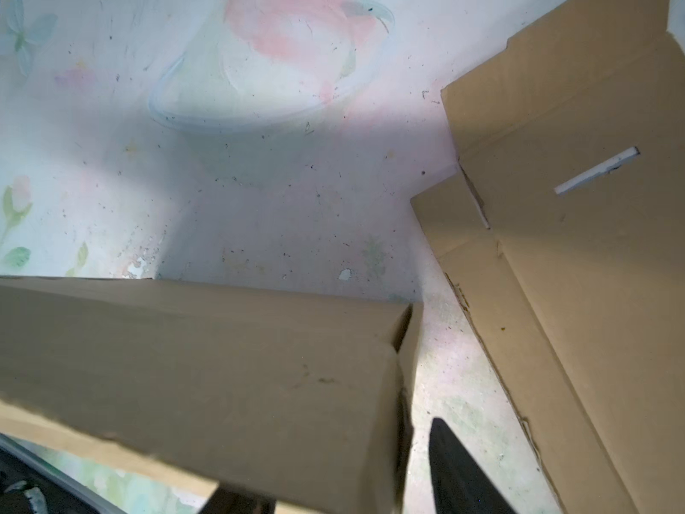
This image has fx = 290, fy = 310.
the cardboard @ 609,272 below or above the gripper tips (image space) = above
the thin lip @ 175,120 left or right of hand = left
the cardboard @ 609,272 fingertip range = 23 centimetres
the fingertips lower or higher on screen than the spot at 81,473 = higher
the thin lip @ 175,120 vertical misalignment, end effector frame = 8 centimetres up
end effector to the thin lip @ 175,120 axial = 29 centimetres
